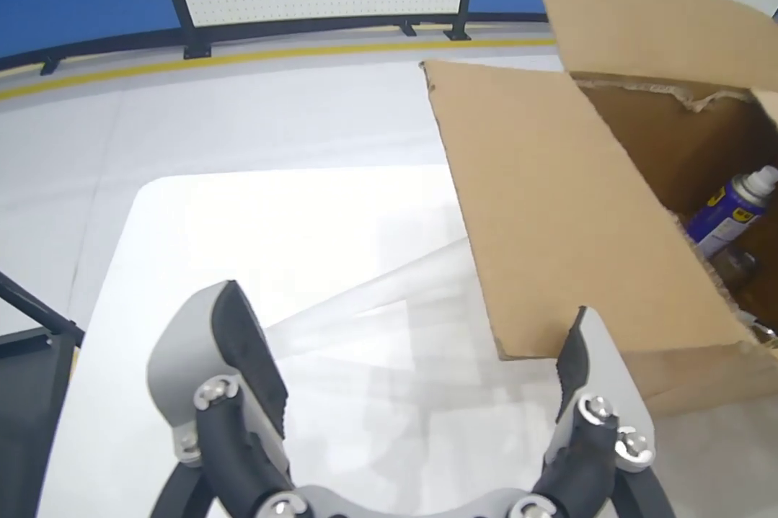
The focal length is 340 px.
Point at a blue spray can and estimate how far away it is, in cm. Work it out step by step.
Pixel: (731, 210)
Edge pixels: (720, 191), (751, 225)
Size in pixels = sqrt((751 - 720)^2 + (225 - 191)^2) = 46 px
Actual size: about 4.3 cm
Distance = focal length * actual size / size in pixels = 340 * 4.3 / 46 = 31.8 cm
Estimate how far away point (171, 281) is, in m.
0.322
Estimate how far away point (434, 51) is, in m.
1.861
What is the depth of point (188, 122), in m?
1.431
